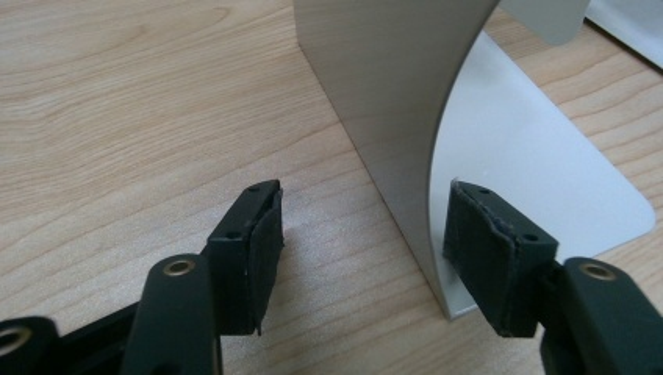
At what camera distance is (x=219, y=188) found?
4.77 inches

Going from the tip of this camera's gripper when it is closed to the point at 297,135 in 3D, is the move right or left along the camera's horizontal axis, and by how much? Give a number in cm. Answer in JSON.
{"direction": "left", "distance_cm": 2.3}

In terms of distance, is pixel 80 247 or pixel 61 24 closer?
pixel 80 247

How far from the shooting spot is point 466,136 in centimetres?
13.1

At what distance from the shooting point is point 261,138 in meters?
0.13

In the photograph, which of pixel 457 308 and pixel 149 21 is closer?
pixel 457 308

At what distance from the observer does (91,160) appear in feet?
0.42

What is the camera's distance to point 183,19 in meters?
0.17

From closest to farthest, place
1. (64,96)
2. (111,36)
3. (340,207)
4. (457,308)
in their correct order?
(457,308) < (340,207) < (64,96) < (111,36)

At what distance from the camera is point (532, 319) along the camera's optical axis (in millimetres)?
65

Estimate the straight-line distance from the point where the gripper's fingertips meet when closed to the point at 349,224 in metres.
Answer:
0.006

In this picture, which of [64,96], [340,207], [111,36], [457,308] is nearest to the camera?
[457,308]

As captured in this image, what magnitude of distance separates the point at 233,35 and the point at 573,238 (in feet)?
0.54

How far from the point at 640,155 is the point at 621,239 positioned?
0.05 m

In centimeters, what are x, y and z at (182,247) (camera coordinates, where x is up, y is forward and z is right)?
(-1.9, 11.0, -4.9)

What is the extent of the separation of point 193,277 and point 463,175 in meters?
0.09

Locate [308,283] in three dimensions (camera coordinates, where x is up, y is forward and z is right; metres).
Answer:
(-0.029, 0.104, -0.007)

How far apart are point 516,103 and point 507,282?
101 mm

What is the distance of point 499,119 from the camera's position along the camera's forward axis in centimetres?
13.5

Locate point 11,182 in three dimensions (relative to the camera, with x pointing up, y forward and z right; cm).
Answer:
(0.2, 12.2, -11.6)

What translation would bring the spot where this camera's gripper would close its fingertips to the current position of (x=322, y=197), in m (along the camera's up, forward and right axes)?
(0.004, 0.006, -0.013)

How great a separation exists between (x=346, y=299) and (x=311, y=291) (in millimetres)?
11

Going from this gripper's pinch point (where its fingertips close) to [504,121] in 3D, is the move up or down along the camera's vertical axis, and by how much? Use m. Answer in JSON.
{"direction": "up", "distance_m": 0.034}

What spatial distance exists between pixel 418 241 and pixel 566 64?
0.425ft

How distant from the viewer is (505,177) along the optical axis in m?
0.12

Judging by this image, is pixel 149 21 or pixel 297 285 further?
pixel 149 21

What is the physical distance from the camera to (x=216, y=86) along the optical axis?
0.15 m
